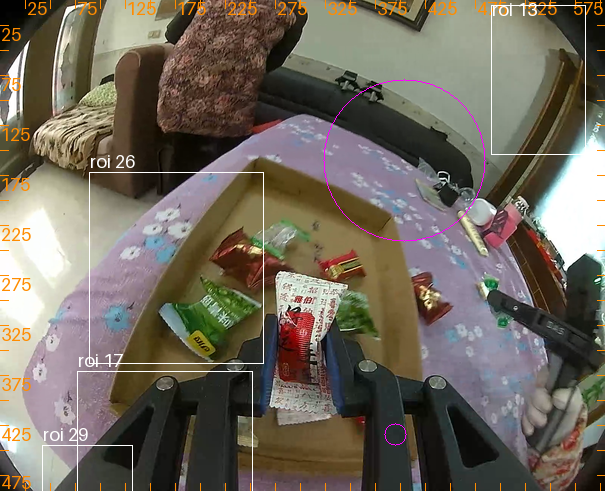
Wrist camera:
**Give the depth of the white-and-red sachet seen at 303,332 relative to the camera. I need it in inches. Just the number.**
4.1

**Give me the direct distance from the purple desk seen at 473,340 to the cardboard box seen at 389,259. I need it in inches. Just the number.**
7.3

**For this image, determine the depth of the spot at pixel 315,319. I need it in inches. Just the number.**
4.2

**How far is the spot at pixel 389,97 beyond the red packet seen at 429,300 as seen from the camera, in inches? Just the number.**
40.4

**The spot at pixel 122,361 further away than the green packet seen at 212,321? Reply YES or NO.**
NO

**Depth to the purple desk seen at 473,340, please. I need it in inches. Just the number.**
10.0

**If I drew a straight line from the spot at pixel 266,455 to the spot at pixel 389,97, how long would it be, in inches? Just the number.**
72.8

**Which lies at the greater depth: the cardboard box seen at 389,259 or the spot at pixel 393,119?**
spot at pixel 393,119

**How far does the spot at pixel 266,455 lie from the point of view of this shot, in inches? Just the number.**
4.4

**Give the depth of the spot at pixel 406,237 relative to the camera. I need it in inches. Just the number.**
13.7

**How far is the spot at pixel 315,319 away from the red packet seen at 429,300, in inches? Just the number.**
7.6

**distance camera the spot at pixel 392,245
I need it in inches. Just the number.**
10.9

